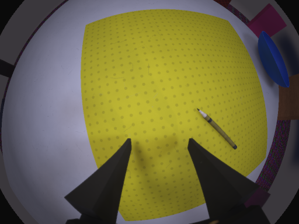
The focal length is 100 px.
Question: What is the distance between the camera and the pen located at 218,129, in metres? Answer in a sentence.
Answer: The pen located at 218,129 sits 0.128 m from the camera.

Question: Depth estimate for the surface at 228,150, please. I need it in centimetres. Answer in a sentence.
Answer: Along the camera's viewing axis, the surface at 228,150 is 13.3 cm out.

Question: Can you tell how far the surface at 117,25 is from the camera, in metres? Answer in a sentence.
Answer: From where the picture was taken, the surface at 117,25 is about 0.140 m away.

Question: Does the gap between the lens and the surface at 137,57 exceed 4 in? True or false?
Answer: true

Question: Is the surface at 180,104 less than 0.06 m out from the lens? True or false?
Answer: false

